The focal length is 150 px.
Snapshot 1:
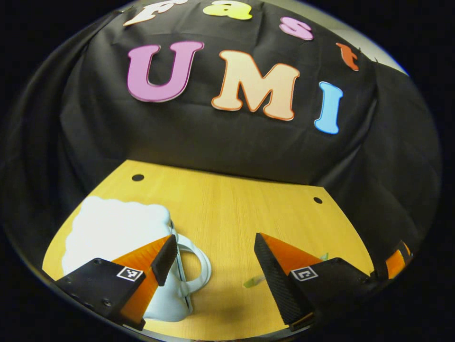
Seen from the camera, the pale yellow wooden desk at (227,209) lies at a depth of 0.482 metres.
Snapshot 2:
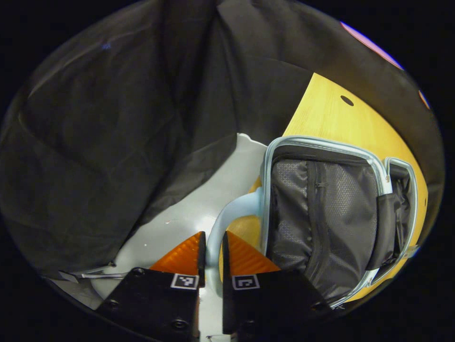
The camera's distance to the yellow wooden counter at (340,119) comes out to 0.262 metres.
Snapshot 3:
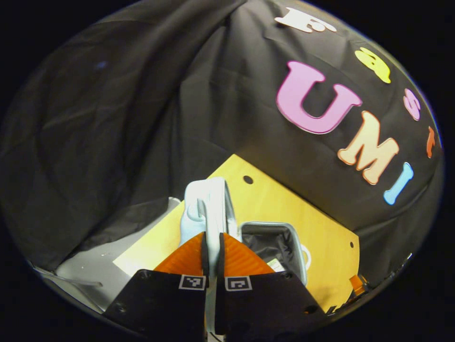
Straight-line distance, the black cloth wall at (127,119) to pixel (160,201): 0.752 metres.
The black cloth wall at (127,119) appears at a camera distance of 0.471 metres.
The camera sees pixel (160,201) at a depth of 1.033 metres.
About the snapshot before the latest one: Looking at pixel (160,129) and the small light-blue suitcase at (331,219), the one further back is pixel (160,129).
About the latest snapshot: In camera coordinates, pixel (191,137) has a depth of 0.809 metres.
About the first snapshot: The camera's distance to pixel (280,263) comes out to 0.087 metres.
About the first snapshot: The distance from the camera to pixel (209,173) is 0.662 metres.
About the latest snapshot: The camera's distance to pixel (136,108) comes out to 0.483 metres.
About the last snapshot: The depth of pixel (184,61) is 0.496 metres.
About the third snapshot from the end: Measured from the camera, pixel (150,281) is 0.062 metres away.
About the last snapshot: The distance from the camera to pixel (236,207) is 0.531 metres.
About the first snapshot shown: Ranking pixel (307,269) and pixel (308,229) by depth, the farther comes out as pixel (308,229).
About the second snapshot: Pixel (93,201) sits 0.401 metres from the camera.
